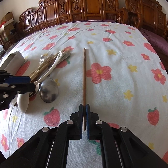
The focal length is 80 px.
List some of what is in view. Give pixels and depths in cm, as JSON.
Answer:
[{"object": "brown chopstick", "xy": [84, 77], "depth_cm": 16.2}, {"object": "flowered tabletop", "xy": [123, 58], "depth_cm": 18.3}]

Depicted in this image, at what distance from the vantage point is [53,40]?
1.016 ft

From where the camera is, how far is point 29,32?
1.151 meters

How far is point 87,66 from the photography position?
0.588 ft

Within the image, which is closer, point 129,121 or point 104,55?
point 129,121

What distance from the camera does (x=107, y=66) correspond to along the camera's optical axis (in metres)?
0.173

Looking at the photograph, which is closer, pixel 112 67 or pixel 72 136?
pixel 72 136

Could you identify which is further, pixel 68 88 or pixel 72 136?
pixel 68 88

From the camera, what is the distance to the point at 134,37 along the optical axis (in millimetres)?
259

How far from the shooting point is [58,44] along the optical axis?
0.270m

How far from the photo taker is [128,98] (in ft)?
0.414

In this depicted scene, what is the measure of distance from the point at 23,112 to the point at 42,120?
5.6 cm

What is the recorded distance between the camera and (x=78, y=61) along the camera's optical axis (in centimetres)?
19.4

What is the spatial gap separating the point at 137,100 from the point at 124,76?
5.7 centimetres

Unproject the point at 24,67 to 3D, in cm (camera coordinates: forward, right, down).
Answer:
(23.0, -21.9, -6.4)

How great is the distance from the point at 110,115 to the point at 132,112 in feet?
0.132

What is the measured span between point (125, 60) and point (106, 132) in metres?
0.178

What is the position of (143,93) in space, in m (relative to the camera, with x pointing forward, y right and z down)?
(0.126, 0.119, 0.017)
